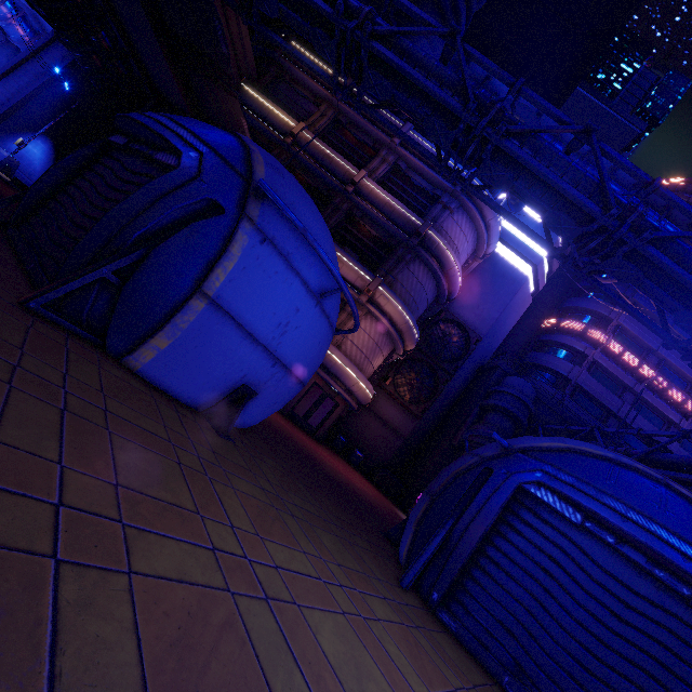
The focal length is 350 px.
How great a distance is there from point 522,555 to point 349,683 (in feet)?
17.2

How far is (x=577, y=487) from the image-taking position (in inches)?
260

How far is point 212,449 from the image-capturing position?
533cm

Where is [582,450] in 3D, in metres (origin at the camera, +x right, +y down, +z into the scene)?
(5.20, 2.30, 7.61)

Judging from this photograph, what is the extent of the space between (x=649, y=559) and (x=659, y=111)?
3798 inches

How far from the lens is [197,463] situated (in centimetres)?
442

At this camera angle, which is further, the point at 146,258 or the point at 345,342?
the point at 345,342

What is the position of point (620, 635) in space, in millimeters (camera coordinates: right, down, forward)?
(4543, 4794, 5734)

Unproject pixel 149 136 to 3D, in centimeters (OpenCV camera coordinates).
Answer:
(-364, -388, 642)

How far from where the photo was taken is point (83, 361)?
14.9ft

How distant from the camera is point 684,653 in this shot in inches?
213

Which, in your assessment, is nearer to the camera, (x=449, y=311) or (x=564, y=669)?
(x=564, y=669)

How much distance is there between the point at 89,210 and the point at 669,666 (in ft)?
41.3

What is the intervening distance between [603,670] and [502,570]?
183cm

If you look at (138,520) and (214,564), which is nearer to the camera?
(138,520)

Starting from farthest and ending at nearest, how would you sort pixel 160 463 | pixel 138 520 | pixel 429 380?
pixel 429 380, pixel 160 463, pixel 138 520

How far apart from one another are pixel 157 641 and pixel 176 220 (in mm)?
5520

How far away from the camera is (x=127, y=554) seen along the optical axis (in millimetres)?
2266

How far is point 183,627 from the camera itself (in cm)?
210

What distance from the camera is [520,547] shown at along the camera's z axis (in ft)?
22.0

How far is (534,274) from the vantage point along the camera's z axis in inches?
1243

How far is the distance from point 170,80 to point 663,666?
2713cm

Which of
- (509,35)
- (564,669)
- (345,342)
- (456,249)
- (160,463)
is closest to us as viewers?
(160,463)
